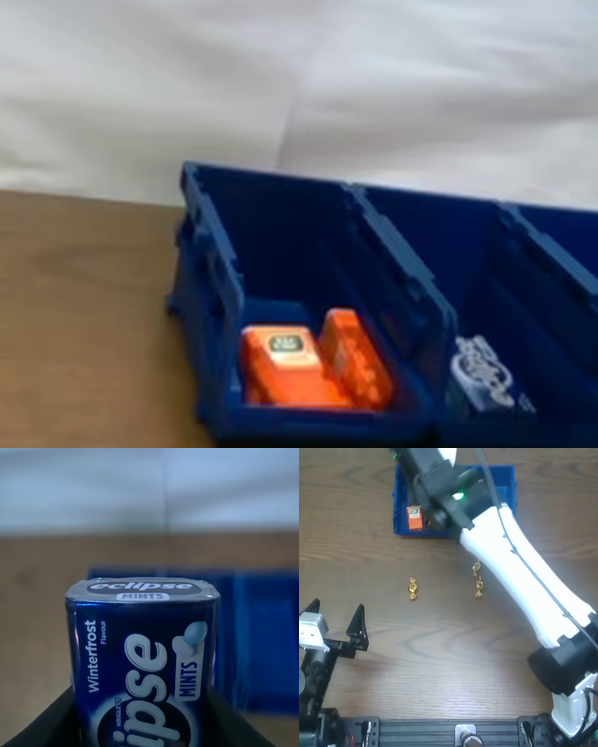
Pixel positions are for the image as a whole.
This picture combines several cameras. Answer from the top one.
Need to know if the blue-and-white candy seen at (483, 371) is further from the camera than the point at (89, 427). yes
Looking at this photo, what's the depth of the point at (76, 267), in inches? 20.4 in
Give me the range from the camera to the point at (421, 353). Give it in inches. 15.9 in
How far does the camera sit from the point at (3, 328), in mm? 439 mm
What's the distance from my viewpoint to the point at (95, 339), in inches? 17.8 in
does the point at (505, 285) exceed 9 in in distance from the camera yes
